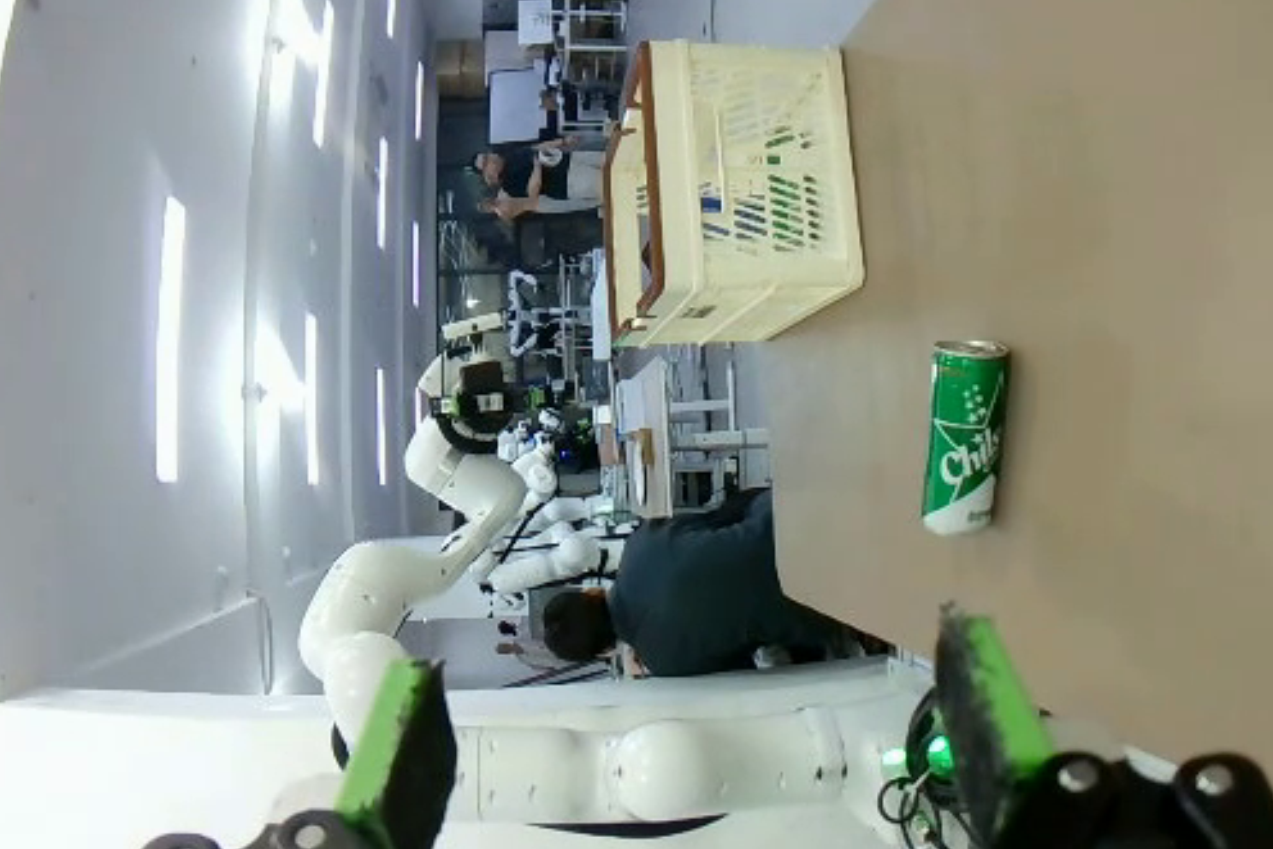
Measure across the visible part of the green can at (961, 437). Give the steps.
Physical size ~ 4.9 cm
Opposite edges: (930, 435), (999, 441)
Size in pixels = sqrt((999 - 930)**2 + (441 - 435)**2) = 69 px
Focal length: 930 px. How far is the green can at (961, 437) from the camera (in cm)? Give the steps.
Distance = focal length * physical size / size in pixels = 930 * 4.9 / 69 = 66.0 cm
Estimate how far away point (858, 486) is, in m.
0.92
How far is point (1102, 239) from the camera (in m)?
0.51
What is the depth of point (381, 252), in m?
4.88
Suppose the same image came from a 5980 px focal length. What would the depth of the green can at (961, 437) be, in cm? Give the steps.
Distance = focal length * physical size / size in pixels = 5980 * 4.9 / 69 = 424.7 cm
